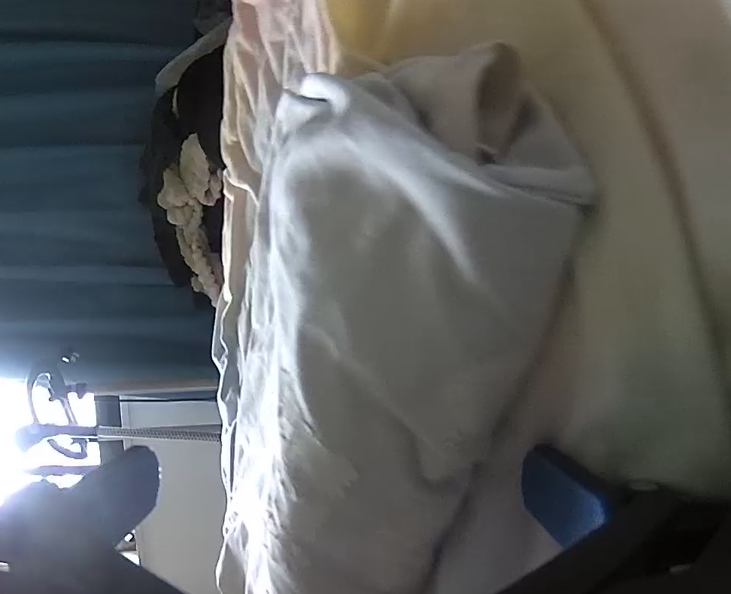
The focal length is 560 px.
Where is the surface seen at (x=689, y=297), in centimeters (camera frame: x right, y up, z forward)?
(6.5, 0.1, 9.9)

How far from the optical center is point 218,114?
3.890 feet

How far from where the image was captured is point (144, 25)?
1508mm

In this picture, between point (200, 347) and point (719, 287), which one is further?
point (200, 347)

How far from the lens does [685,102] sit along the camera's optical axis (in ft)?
0.312

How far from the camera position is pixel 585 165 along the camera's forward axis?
11.2cm

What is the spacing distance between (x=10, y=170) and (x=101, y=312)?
1.725ft

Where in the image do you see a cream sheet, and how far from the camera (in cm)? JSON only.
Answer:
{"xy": [729, 133], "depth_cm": 8.6}

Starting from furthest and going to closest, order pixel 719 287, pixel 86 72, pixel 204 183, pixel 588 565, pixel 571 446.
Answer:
pixel 86 72
pixel 204 183
pixel 571 446
pixel 719 287
pixel 588 565

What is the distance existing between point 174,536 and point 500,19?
1.903 metres

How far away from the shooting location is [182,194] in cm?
129.0

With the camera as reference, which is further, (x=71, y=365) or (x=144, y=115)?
(x=144, y=115)

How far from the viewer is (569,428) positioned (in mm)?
116

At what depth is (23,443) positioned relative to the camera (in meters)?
1.213

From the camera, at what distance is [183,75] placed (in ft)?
4.117

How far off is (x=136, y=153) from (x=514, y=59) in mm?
1647

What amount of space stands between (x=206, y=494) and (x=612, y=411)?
1805 mm

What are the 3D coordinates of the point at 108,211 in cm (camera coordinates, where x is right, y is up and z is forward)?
(-76.4, 26.2, 154.2)
